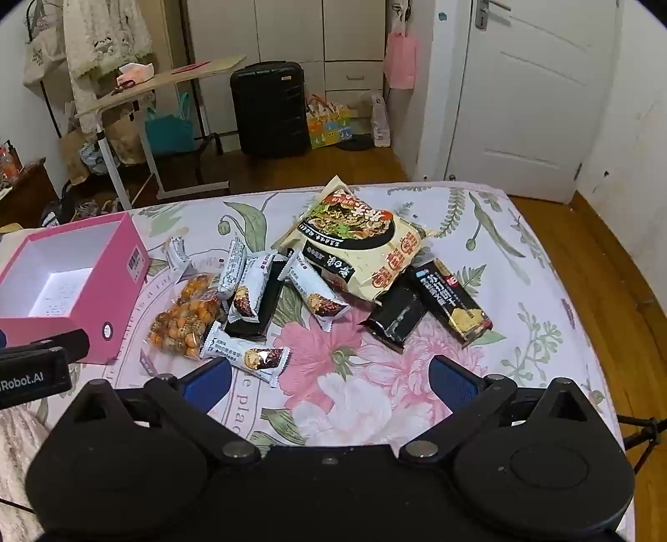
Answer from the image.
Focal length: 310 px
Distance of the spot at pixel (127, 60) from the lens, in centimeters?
I'd estimate 97.4 centimeters.
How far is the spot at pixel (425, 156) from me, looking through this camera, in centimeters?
I'd estimate 125.4 centimeters.
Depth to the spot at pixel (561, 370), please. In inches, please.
The camera is 12.2 inches from the spot at pixel (561, 370).
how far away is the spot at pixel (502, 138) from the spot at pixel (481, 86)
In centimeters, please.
About 28.0 centimeters apart.
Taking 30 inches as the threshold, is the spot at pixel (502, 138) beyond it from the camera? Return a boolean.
true
